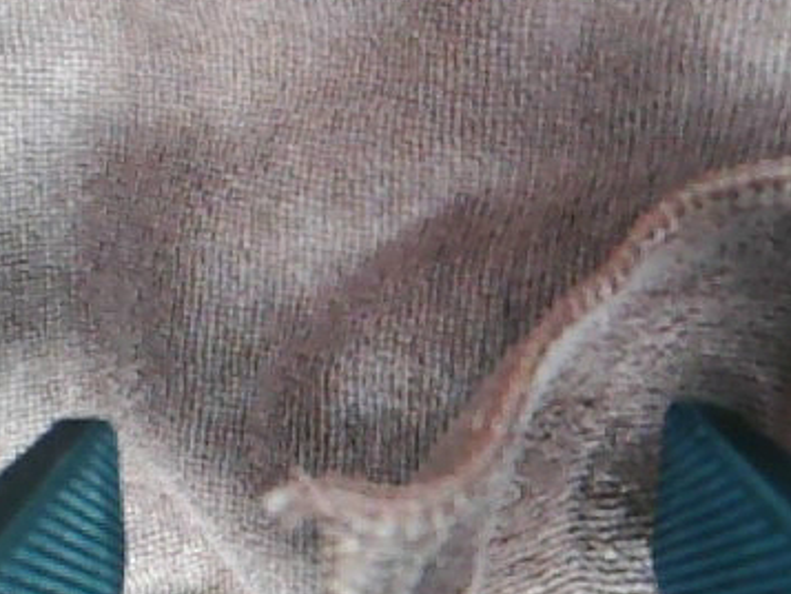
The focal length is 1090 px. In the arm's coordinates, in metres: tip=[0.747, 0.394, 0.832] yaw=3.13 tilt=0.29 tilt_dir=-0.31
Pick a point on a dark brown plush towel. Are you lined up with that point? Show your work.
Dark brown plush towel: at (337, 116)
Where the gripper would land: (425, 396)
Error right in the picture ≈ -0.014 m
Error up in the picture ≈ 0.035 m
Picture right, in the arm's axes = (cos(yaw), sin(yaw)) = (cos(3.13), sin(3.13)) = (-1.000, 0.012)
Picture up, in the arm's axes = (-sin(yaw), cos(yaw)) = (-0.012, -1.000)
Move = error right × picture right + error up × picture up = -0.014 × (-1.000, 0.012) + 0.035 × (-0.012, -1.000) = (0.014, -0.035) m
Target = tip + move = (0.747, 0.394) + (0.014, -0.035) = (0.761, 0.359) m
Distance to move = √(0.014² + (-0.035)²) = 0.038 m
Lined up (within 0.02 m)? 0.038 ≥ 0.02, so no
